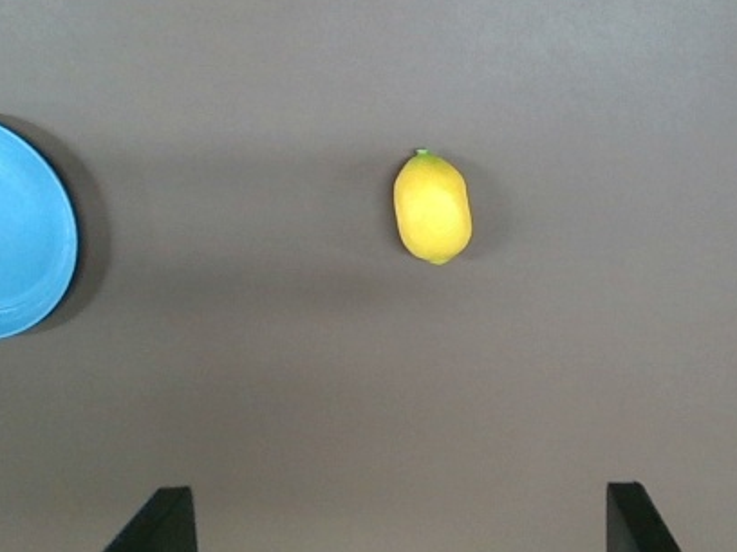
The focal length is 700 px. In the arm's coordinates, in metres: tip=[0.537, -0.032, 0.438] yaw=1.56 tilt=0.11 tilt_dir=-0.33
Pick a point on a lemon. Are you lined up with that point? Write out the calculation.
Lemon: pixel (430, 195)
Where the gripper would land: (446, 204)
Gap right in the picture ≈ -0.012 m
Gap up in the picture ≈ 0.007 m
Picture right, in the arm's axes = (cos(yaw), sin(yaw)) = (cos(1.56), sin(1.56)) = (0.011, 1.000)
Picture up, in the arm's axes = (-sin(yaw), cos(yaw)) = (-1.000, 0.011)
Move = gap right * picture right + gap up * picture up = -0.012 * (0.011, 1.000) + 0.007 * (-1.000, 0.011) = (-0.007, -0.012) m
New position = tip + move = (0.537, -0.032) + (-0.007, -0.012) = (0.530, -0.044) m
Length of the move = sqrt((-0.007)^2 + (-0.012)^2) = 0.014 m
Lined up (within 0.02 m)? 0.014 < 0.02, so yes
